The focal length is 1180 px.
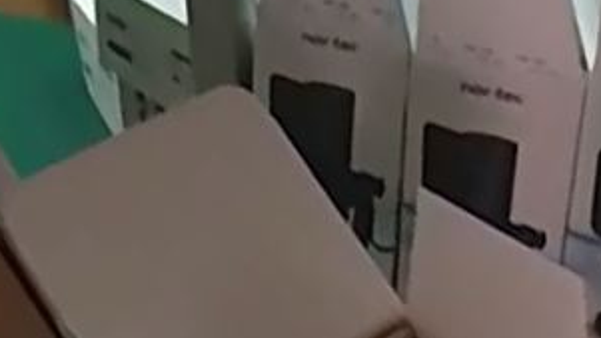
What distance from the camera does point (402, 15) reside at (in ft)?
2.437

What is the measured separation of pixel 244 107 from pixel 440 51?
0.227 m

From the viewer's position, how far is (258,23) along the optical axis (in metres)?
0.796

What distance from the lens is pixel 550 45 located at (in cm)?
71.9

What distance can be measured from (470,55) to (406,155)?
3.84 inches

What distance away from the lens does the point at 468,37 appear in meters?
0.735

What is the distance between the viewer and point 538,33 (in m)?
0.719

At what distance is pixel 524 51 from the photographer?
28.64 inches

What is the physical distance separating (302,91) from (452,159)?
11.3 centimetres

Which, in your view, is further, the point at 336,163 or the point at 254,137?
the point at 336,163

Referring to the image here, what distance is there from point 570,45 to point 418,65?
3.84 inches

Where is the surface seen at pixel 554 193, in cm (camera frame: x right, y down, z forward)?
(16.8, 1.6, 77.8)

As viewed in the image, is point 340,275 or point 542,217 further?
point 542,217

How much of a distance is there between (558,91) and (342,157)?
0.172m

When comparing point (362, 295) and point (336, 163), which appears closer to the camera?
point (362, 295)

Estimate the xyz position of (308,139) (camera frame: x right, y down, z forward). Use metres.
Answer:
(0.006, -0.021, 0.830)

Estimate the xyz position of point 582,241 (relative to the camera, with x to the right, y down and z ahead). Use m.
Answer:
(0.189, 0.048, 0.788)

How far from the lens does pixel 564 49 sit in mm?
720

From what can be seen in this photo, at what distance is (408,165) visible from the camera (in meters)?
0.808

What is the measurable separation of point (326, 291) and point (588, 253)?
0.291m

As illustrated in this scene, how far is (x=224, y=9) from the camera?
82.4cm
